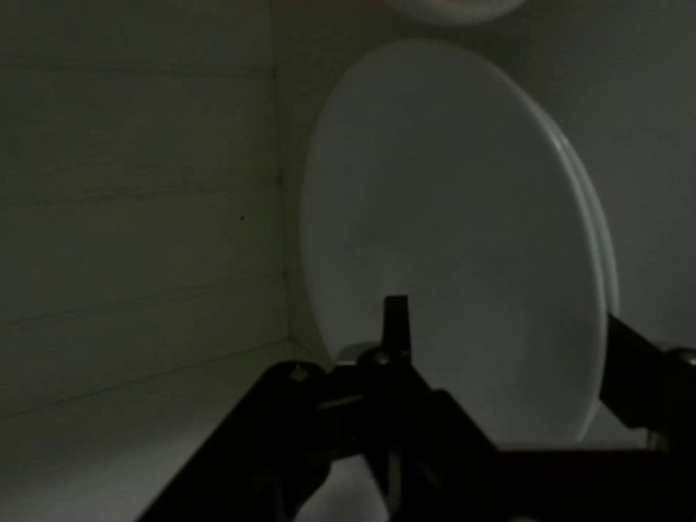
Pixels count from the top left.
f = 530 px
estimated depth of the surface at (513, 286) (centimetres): 17.6
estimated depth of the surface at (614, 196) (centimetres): 16.3
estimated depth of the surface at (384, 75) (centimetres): 19.4
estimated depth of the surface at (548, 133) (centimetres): 15.5
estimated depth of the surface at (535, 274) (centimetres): 16.8
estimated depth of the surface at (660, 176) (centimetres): 15.1
